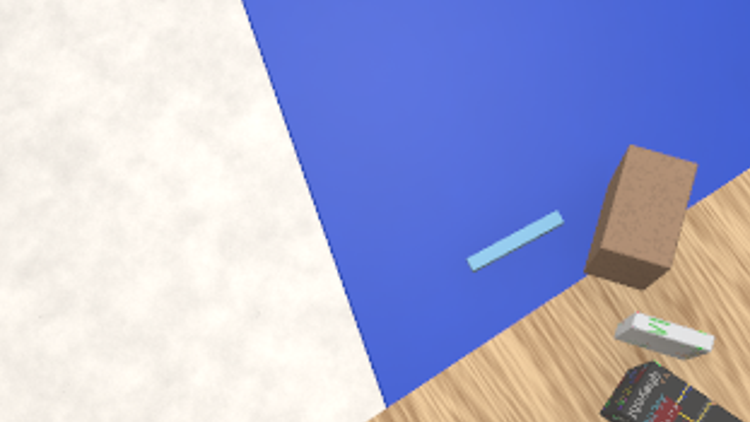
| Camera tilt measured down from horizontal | 77° |
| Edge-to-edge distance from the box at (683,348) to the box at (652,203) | 2.7 cm |
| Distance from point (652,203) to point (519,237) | 11.5 cm |
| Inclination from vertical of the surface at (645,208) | 90° |
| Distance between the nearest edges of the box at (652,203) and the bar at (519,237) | 2.2 cm |
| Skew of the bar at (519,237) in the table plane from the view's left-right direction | 27° |
